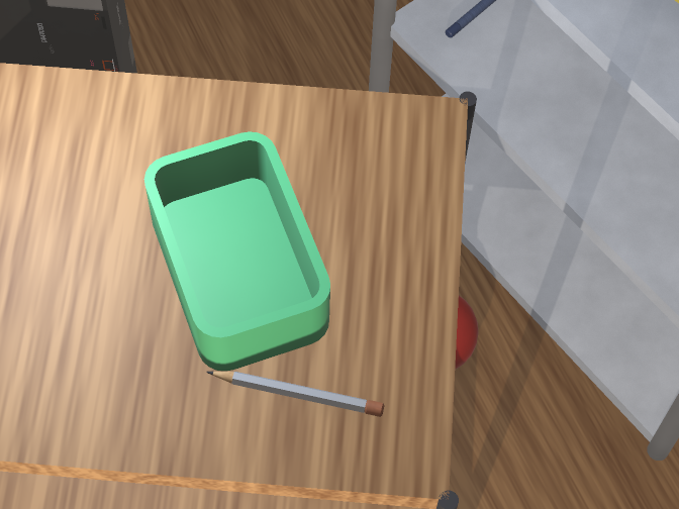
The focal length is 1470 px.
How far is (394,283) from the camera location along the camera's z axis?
0.82 metres

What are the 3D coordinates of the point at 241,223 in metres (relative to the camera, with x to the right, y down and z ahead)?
(-0.055, -0.017, 0.830)

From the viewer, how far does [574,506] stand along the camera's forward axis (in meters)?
1.39

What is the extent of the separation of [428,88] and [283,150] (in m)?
0.77

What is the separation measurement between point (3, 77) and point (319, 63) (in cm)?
77.1

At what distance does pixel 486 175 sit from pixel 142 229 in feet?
2.49

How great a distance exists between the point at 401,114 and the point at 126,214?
172 millimetres

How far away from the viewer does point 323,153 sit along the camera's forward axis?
0.86 meters

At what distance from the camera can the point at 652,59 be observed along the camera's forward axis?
1093 mm

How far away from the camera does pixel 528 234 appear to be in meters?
1.51

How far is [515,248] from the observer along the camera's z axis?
4.915ft

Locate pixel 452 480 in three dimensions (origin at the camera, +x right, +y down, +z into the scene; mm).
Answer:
(107, 214, 1398)

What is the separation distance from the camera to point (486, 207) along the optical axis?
1520 mm

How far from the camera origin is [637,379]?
143.4cm

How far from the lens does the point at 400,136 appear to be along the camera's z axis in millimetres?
863

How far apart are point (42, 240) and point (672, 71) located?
505 millimetres

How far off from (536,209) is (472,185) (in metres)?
0.07

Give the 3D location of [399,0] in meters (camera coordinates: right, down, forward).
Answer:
(0.068, -0.287, 1.662)

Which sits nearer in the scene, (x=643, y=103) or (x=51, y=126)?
(x=51, y=126)
